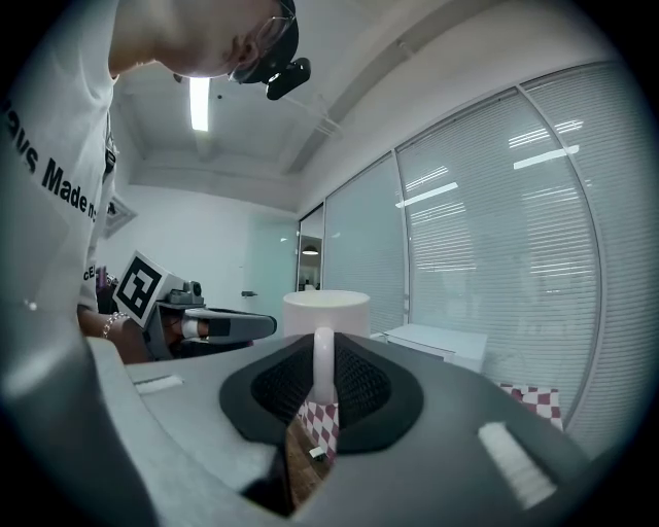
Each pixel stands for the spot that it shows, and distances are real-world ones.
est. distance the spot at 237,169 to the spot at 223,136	0.70m.
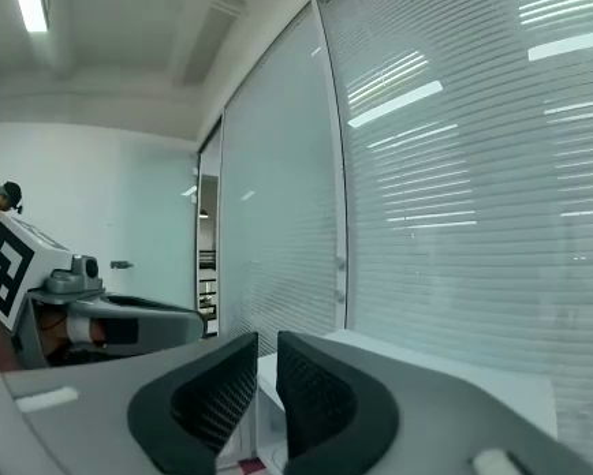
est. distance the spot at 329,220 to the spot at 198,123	2.83m.
